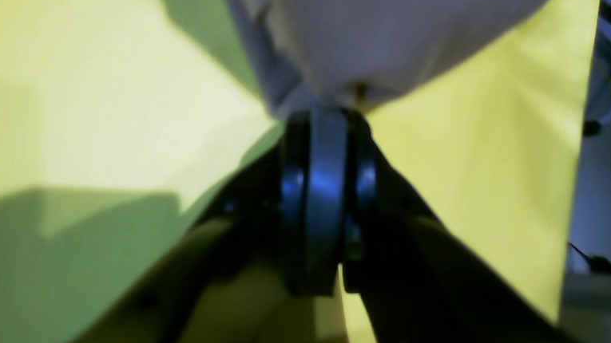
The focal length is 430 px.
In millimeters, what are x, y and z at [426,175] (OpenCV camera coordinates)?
(40, 1, 144)

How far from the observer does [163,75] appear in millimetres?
109

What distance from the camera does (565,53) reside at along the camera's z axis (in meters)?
0.194

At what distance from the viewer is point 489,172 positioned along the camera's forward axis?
15.8 cm

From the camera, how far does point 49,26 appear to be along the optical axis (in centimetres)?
9.8

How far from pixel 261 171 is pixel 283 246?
0.058 ft

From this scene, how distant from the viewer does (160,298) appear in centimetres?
6.4

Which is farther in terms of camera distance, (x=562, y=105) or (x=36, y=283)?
(x=562, y=105)

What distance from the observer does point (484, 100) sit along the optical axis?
163 millimetres

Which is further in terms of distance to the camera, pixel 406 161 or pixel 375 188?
pixel 406 161

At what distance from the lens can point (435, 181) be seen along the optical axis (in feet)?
0.476

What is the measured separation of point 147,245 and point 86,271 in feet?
0.045

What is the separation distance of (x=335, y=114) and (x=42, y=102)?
0.065m

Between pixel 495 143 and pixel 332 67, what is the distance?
3.23 inches

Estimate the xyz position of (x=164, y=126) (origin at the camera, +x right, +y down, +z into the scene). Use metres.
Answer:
(-0.034, -0.011, 0.107)

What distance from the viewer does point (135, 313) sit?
0.202 feet

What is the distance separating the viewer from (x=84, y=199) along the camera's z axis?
0.098 meters

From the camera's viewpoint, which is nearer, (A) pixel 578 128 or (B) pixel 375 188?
(B) pixel 375 188

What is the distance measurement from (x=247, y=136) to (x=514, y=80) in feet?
0.392

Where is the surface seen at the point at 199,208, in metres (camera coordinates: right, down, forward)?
(-0.026, 0.009, 0.109)

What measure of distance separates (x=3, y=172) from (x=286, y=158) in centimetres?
5.9
